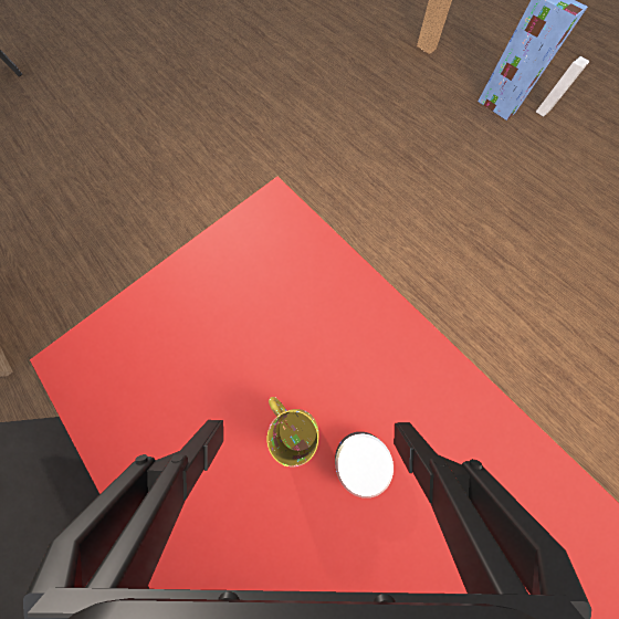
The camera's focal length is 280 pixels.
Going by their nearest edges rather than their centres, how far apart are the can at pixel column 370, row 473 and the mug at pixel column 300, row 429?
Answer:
0.033 metres.
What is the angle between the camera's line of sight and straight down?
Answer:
17°.
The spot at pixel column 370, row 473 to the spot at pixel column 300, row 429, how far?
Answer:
0.124 metres.
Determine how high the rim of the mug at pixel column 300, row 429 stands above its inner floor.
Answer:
0.077 metres.
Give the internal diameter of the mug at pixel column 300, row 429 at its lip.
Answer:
0.068 metres.
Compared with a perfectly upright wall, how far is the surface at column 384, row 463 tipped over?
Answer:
89°.
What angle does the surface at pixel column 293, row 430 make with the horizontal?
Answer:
0°.
